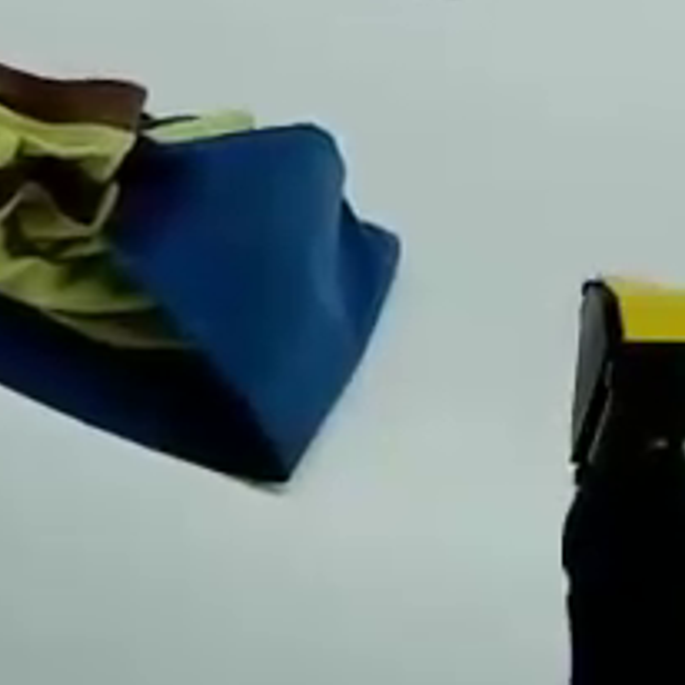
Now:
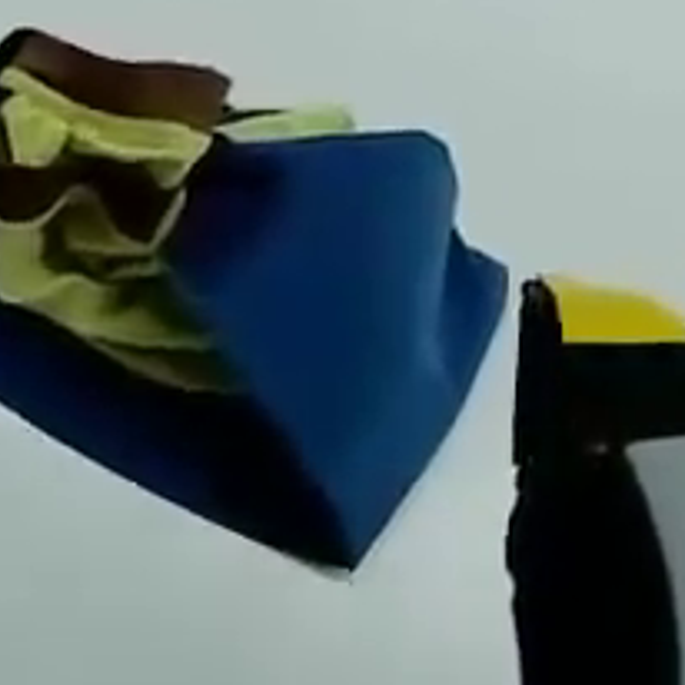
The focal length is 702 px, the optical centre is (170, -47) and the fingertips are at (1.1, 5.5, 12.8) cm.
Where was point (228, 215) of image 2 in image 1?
[154, 199]
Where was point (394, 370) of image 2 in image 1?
[300, 318]
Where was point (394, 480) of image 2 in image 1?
[311, 408]
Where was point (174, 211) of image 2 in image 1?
[110, 199]
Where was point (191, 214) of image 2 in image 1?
[124, 201]
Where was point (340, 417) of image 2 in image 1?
[261, 359]
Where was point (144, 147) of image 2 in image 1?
[78, 146]
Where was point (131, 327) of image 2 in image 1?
[82, 297]
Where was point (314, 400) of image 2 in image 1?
[239, 347]
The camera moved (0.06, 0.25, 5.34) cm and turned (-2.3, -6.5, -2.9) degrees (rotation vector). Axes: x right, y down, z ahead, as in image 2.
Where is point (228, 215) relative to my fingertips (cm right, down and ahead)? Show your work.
Match in image 1: (154, 199)
Lens distortion: noticeable, but triangulation still works here
Without the rotation = (154, 199) rotated by (2.3, 6.5, 2.9) degrees = (222, 169)
Disparity in y = 169 - 215 = -46 px
Pixels from centre = 169 - (-47) = 216 px
Depth = (focal length × move down - pixels from centre × move ahead) / disparity = (702 × 0.25 - 216 × 5.34) / (-46) = (175.5 - 1153.44) / (-46) = -977.94 / (-46) = 21.3 cm
Right of the camera ≈ 1.8 cm
Down from the camera ≈ 8.3 cm
From the fingertips = (right, down, depth) - fingertips = (1.8, 8.3, 21.3) - (1.1, 5.5, 12.8) = (0.7, 2.8, 8.5) cm
Between the fingers? no
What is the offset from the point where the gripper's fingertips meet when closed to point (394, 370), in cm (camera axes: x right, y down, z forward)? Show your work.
Match in image 1: (300, 318)
Lens distortion: too large to triangulate
Depth ≈ 17.1 cm
Right of the camera ≈ 6.5 cm
Down from the camera ≈ 12.2 cm
From the fingertips = (right, down, depth) - fingertips = (6.5, 12.2, 17.1) - (1.1, 5.5, 12.8) = (5.4, 6.7, 4.3) cm
Between the fingers? no
